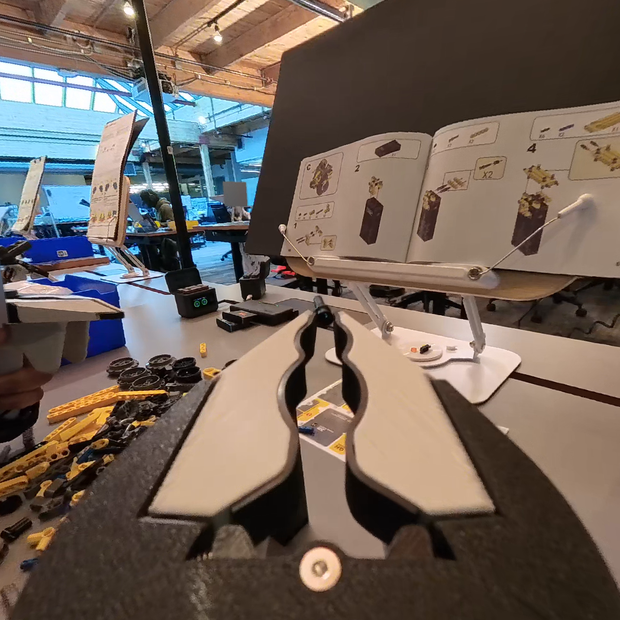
<question>Checking: how far is the surface at column 246, row 329 from my camera right now, in m? Answer in a sentence.</question>
<answer>Relative to the camera, the surface at column 246, row 329 sits at a depth of 0.640 m.</answer>
<question>Is it the case that the surface at column 555, row 314 is closer to the camera than the surface at column 500, row 278?</question>
<answer>No</answer>
<question>farther from camera: the surface at column 289, row 95 than the surface at column 517, row 405?</question>
<answer>Yes</answer>
<question>whats closer to the camera the surface at column 586, row 86 or the surface at column 96, row 293
Answer in a sentence.</question>
<answer>The nearer to the camera, of the surface at column 586, row 86 and the surface at column 96, row 293, is the surface at column 586, row 86.</answer>
